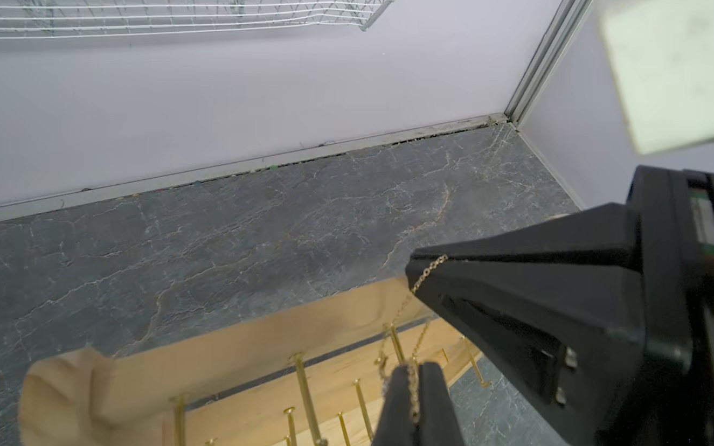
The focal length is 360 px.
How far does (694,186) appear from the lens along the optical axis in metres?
0.104

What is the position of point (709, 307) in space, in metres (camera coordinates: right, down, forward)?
(0.086, 0.020, 0.080)

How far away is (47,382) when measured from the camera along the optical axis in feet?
0.405

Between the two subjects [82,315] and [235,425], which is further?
[82,315]

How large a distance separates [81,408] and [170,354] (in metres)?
0.024

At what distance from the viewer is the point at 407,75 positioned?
21.95 inches

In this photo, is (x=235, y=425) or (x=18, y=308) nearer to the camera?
(x=235, y=425)

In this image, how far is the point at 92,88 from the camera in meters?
0.422

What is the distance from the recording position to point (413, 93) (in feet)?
1.943

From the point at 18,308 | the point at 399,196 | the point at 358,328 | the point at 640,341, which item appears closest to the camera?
the point at 640,341

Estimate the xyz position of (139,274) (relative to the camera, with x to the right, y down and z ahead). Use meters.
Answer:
(-0.232, 0.049, 0.442)

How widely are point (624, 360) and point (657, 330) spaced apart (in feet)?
0.033

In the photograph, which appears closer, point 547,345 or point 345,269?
point 547,345

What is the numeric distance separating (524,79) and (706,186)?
657 millimetres

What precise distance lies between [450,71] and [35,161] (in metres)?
0.561

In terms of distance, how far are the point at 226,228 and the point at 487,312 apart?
1.337 feet

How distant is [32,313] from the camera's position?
0.412 metres

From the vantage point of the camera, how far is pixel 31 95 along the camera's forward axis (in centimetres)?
40.9

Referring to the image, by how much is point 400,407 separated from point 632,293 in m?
0.062

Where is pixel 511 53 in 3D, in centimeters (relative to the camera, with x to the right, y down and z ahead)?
(28.3, -29.1, 60.3)

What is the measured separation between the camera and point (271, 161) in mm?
553

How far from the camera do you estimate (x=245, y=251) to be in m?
0.470

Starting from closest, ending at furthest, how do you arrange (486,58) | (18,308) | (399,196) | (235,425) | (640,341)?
(640,341) < (235,425) < (18,308) < (399,196) < (486,58)
